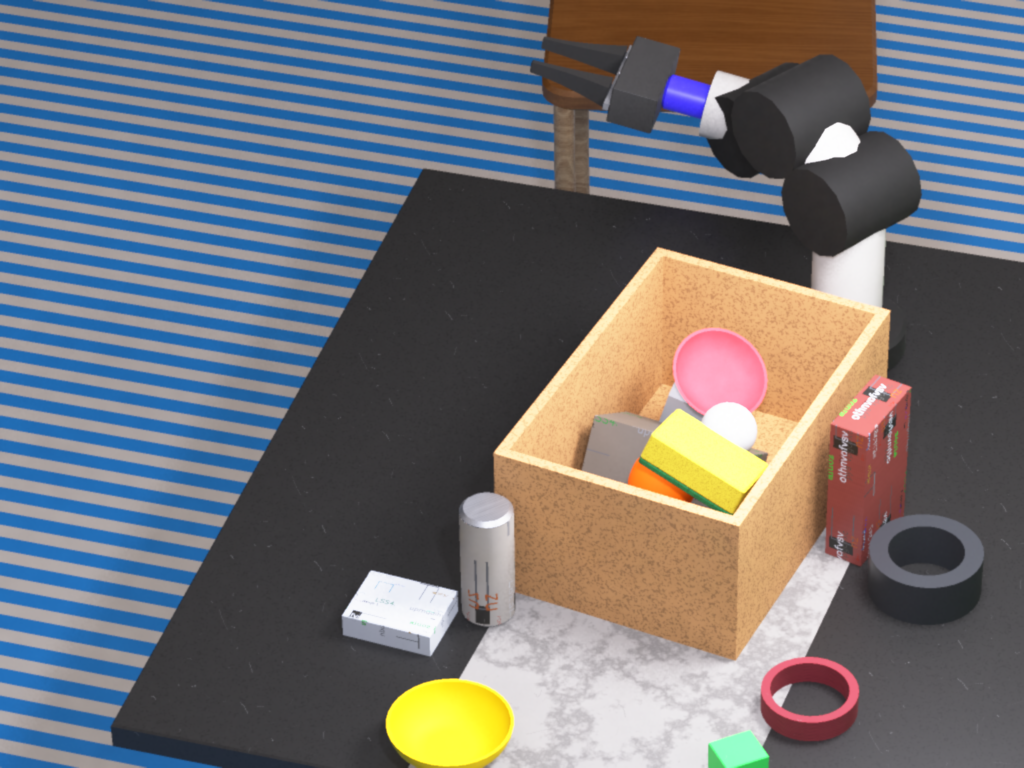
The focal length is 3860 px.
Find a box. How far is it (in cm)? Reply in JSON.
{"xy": [400, 613], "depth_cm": 378.4}
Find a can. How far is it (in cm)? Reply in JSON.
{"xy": [487, 559], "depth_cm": 374.7}
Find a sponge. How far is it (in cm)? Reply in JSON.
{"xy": [702, 462], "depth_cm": 373.1}
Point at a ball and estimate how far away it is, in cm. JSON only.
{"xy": [732, 424], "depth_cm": 380.5}
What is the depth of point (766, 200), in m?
5.65
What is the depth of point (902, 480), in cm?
389.3
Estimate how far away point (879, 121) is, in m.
5.81
